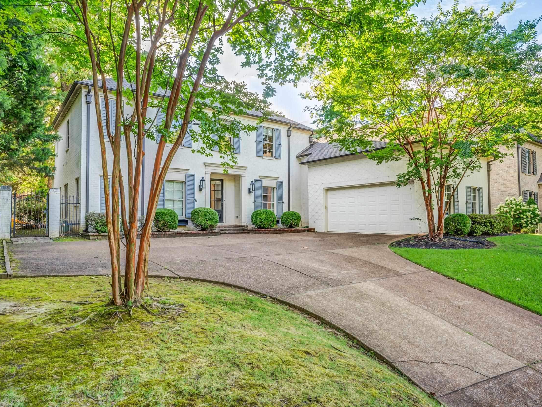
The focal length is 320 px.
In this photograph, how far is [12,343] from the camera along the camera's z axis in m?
1.97

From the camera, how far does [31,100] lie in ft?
29.3

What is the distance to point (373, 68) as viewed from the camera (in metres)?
4.46

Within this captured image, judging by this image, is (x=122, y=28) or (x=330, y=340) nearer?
(x=330, y=340)

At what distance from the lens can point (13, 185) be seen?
2079 centimetres

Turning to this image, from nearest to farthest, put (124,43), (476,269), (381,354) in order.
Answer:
(124,43)
(381,354)
(476,269)

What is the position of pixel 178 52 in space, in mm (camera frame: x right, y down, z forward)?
(-1023, -1669, 3532)

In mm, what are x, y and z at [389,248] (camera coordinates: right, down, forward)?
(3079, 1178, 8355)

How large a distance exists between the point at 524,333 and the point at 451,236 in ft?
25.5

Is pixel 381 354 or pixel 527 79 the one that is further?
pixel 527 79

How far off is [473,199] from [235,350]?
15216mm

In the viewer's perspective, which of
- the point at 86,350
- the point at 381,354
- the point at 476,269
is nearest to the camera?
the point at 86,350

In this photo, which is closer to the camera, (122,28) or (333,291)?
(122,28)

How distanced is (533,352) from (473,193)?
1269cm

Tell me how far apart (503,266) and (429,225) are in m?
3.11

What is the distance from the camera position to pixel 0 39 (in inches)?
124

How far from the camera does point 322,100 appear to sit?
9.74 metres

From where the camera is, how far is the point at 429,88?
29.4 ft

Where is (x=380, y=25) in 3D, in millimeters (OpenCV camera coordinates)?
(1258, -2046, 3682)

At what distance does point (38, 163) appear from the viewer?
1172 cm

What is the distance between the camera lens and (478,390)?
8.73 feet

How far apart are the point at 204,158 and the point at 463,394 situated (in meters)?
12.6

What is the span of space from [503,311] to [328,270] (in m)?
2.59
